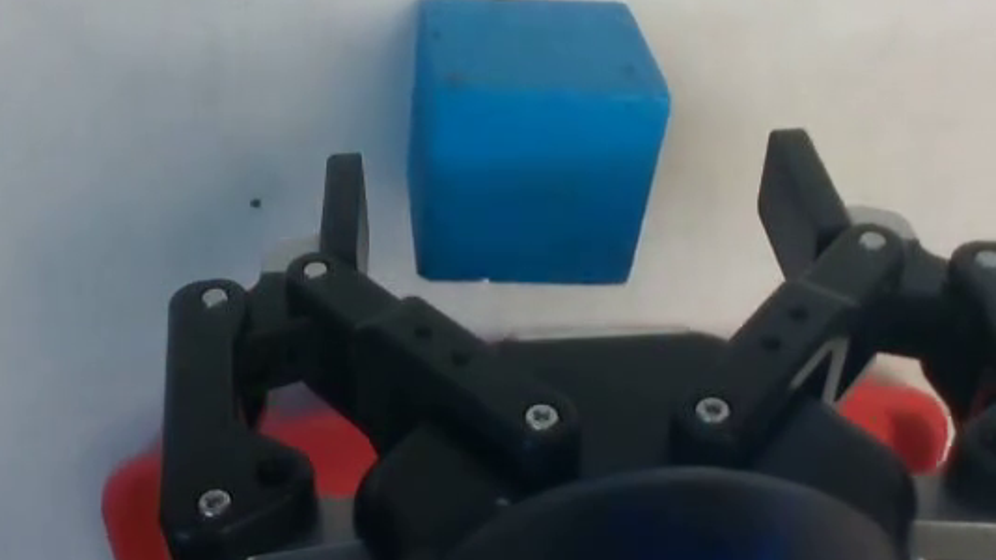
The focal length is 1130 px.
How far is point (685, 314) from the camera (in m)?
0.335
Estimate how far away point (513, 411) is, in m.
0.137
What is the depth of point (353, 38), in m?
0.279
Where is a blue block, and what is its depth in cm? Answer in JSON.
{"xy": [541, 96], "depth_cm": 23.4}
